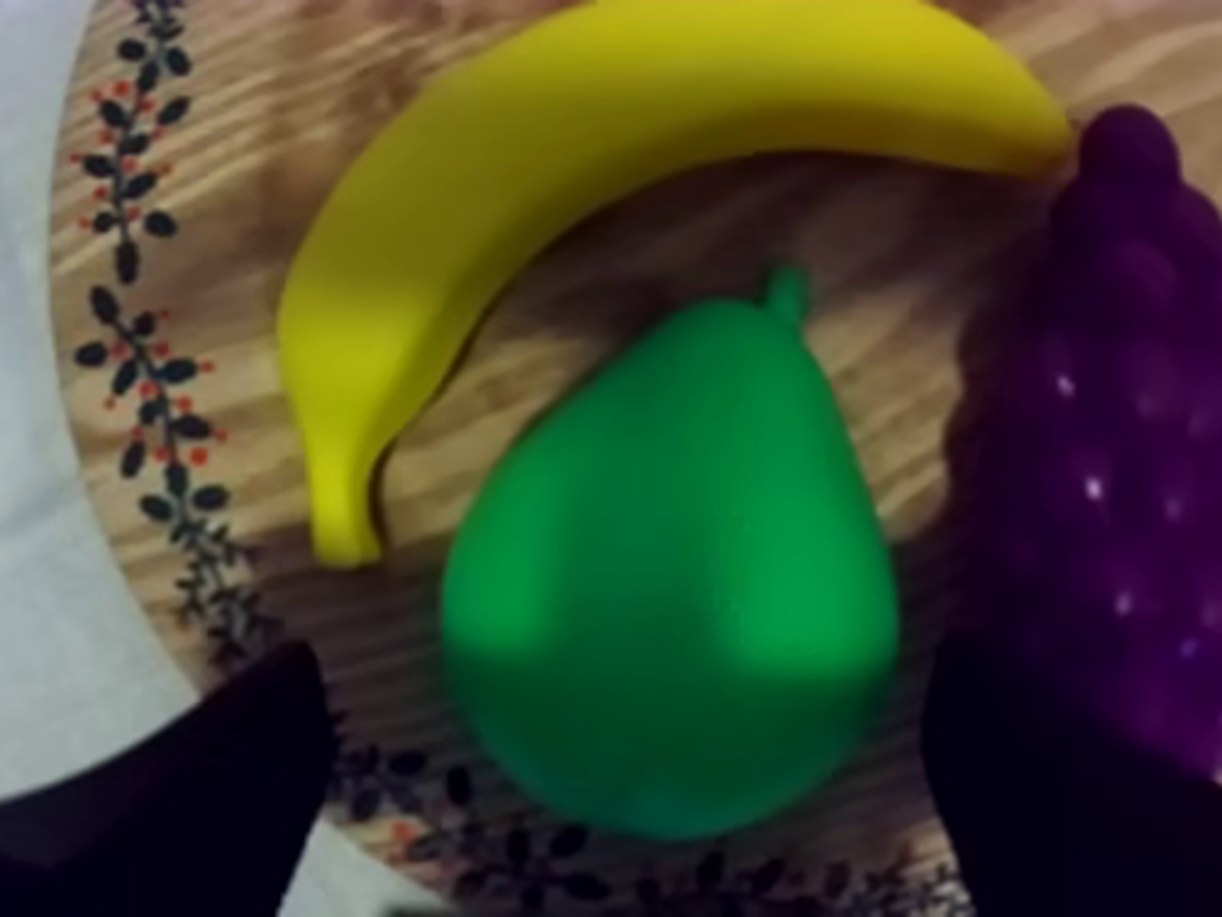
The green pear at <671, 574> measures 6.0cm across.
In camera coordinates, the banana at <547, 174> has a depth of 13.6cm.
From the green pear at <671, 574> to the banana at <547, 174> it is 6.3cm.
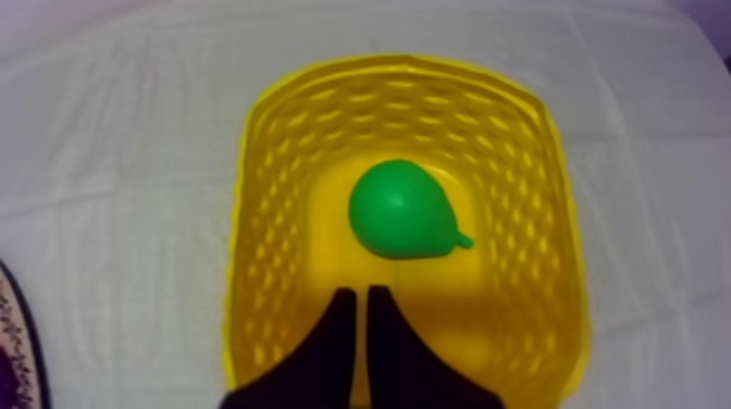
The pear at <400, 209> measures 6.1cm across.
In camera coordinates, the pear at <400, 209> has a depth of 24.9cm.
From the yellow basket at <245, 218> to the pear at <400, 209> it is 9.1cm.
